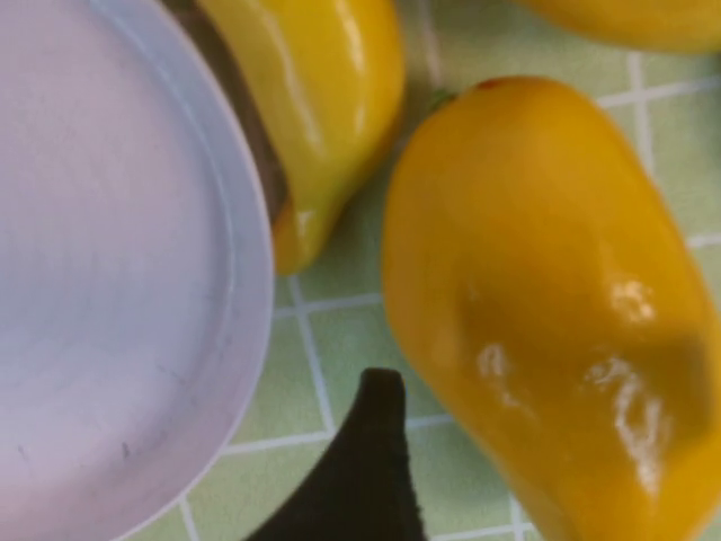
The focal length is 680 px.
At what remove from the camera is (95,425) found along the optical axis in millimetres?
190

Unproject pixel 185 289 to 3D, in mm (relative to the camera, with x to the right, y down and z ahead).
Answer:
(-45, 2, 178)

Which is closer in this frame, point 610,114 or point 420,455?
point 610,114

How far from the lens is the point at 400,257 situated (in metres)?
0.146

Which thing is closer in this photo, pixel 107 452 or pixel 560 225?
pixel 560 225

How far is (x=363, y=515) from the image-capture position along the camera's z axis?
0.068m

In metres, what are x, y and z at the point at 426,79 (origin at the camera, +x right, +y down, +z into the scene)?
(0.017, -0.048, 0.164)

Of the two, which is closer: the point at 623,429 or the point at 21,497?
the point at 623,429

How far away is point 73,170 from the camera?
17.1cm

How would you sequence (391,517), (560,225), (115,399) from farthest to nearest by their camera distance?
(115,399)
(560,225)
(391,517)

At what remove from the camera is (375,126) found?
0.483ft

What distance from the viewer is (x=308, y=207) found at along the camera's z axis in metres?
0.157

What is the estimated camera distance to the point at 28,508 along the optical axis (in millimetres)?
195

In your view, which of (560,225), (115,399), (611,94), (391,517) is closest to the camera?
(391,517)

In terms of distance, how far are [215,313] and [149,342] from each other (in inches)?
0.82

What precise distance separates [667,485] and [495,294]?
2.02 inches

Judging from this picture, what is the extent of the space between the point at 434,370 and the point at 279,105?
0.065 meters

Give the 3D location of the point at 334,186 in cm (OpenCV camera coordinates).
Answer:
(-0.5, -2.1, 15.3)

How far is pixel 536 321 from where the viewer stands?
13.0 cm

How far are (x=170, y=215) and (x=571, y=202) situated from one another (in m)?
0.099

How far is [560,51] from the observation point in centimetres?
16.1

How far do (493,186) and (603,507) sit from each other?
2.65 inches
